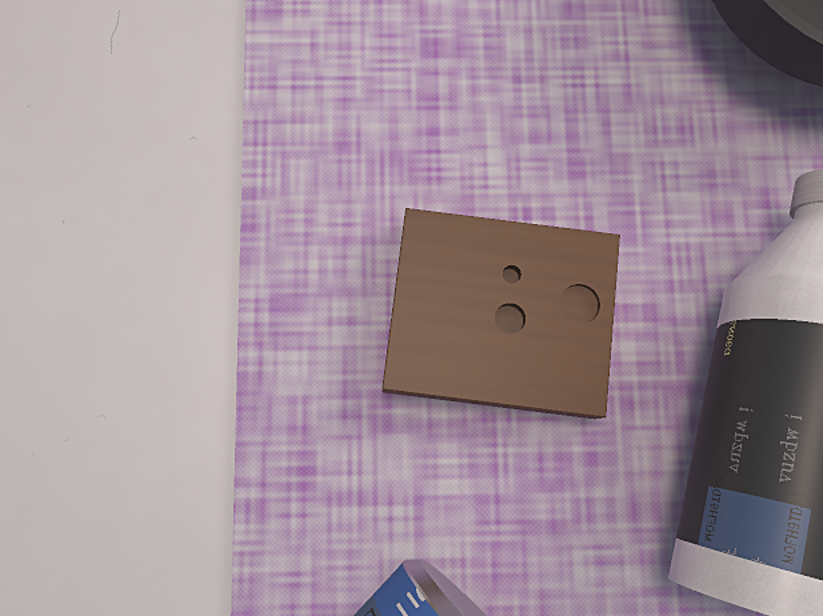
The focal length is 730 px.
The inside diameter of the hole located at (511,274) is 0.8 cm.
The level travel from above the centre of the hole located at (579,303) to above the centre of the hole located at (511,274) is 3.0 cm.
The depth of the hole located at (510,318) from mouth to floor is 0.6 cm.
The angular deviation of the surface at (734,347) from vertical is 16 degrees.
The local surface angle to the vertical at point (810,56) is 4 degrees.
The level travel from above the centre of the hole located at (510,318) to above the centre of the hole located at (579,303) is 2.9 cm.
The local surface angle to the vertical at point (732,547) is 40 degrees.
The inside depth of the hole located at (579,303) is 0.3 cm.
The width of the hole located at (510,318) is 1.3 cm.
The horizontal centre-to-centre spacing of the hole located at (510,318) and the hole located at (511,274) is 1.8 cm.
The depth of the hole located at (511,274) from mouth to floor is 0.7 cm.
